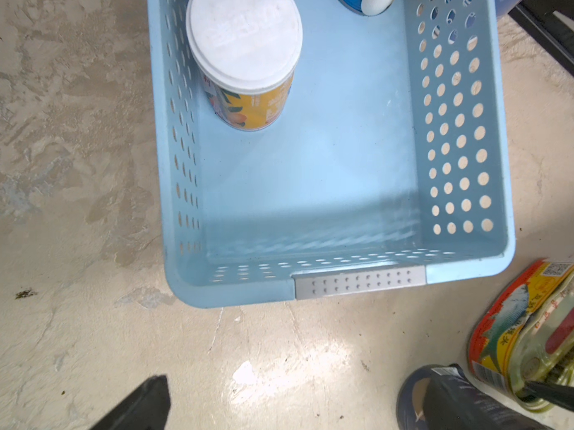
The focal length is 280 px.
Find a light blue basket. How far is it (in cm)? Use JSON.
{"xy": [300, 208], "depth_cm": 23.4}
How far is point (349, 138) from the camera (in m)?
0.245
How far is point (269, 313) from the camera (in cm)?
22.9
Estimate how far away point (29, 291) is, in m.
0.196
